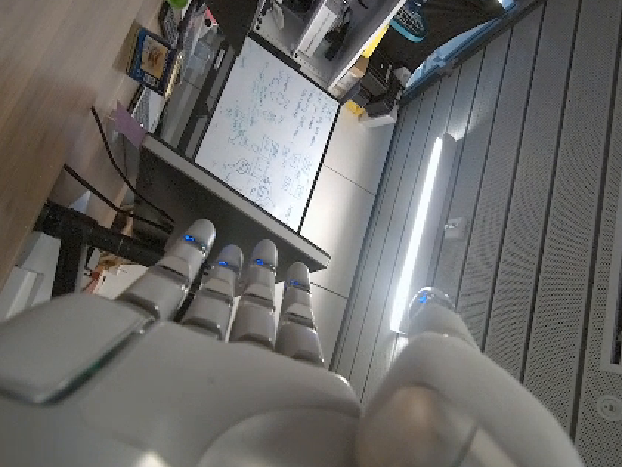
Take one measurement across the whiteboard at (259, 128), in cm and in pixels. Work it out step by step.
Physical size ≈ 73.0 cm
Opposite edges: (216, 111), (322, 155)
Apparent size = √((322 - 216)² + (155 - 111)²) = 115 px
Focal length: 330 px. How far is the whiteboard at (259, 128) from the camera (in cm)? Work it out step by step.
Distance from the camera = focal length · physical size / apparent size = 330 · 73.0 / 115 = 209.5 cm
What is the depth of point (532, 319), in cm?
137.0
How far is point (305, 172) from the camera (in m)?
2.240
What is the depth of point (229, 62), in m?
2.074
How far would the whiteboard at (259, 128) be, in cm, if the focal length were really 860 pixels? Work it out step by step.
Distance from the camera = focal length · physical size / apparent size = 860 · 73.0 / 115 = 545.9 cm
